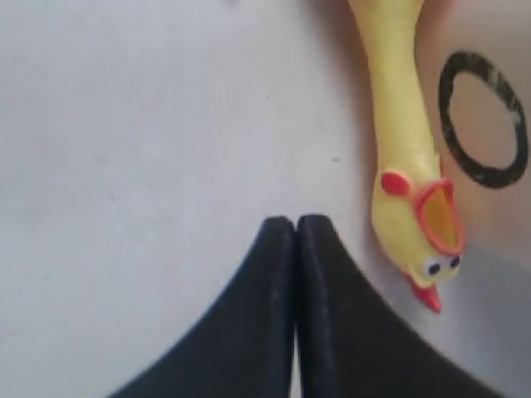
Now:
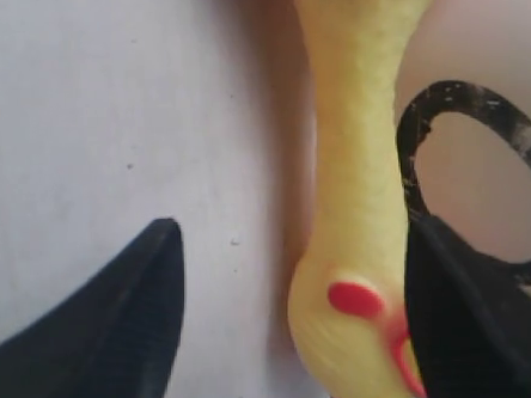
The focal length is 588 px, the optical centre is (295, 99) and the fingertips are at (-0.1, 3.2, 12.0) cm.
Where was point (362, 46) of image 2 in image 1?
[378, 26]
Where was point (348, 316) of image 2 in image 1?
[393, 197]
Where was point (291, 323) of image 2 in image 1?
[373, 218]
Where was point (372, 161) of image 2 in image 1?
[391, 92]
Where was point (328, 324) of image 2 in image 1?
[385, 206]
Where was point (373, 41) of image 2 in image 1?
[383, 22]
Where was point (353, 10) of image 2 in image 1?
[367, 5]
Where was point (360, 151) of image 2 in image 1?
[385, 88]
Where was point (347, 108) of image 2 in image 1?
[375, 65]
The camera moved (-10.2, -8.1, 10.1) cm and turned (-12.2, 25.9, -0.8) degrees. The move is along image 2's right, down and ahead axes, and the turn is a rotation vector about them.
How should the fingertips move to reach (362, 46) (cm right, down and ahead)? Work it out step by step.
In image 1: (378, 26)
Lens distortion: small
Corrected for the turn = (378, 26) rotated by (12.2, -25.9, 0.8) degrees = (104, -115)
Parallax in x = 104 - 362 = -258 px
Pixels from centre = 104 - 295 = -191 px
Depth = (focal length * move right - pixels from centre * move ahead) / parallax = (588 * (-10.2) - (-191) * 10.1) / (-258) = (-5997.6 - (-1929.1)) / (-258) = -4068.5 / (-258) = 15.8 cm
Right of the camera = (x - centre x) * depth / focal length = (362 - 295) * 15.8 / 588 = 1.8 cm
Down from the camera = (y - centre y) * depth / focal length = (46 - 99) * 15.8 / 588 = -1.4 cm
Offset = (right, down, depth) - fingertips = (1.8, -1.4, 15.8) - (-0.1, 3.2, 12.0) = (1.9, -4.6, 3.8) cm
Would the fingertips close on that exact spot? no
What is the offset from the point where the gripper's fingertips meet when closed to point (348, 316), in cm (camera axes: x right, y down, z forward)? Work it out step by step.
In image 1: (393, 197)
Lens distortion: small
Corrected for the turn = (393, 197) rotated by (12.2, -25.9, 0.8) degrees = (120, 69)
Parallax in y = 69 - 316 = -247 px
Pixels from centre = 69 - 99 = -30 px
Depth = (focal length * move down - pixels from centre * move ahead) / parallax = (588 * (-8.1) - (-30) * 10.1) / (-247) = (-4762.8 - (-303)) / (-247) = -4459.8 / (-247) = 18.1 cm
Right of the camera = (x - centre x) * depth / focal length = (348 - 295) * 18.1 / 588 = 1.6 cm
Down from the camera = (y - centre y) * depth / focal length = (316 - 99) * 18.1 / 588 = 6.7 cm
Offset = (right, down, depth) - fingertips = (1.6, 6.7, 18.1) - (-0.1, 3.2, 12.0) = (1.7, 3.5, 6.1) cm
Would the fingertips close on that exact spot? no
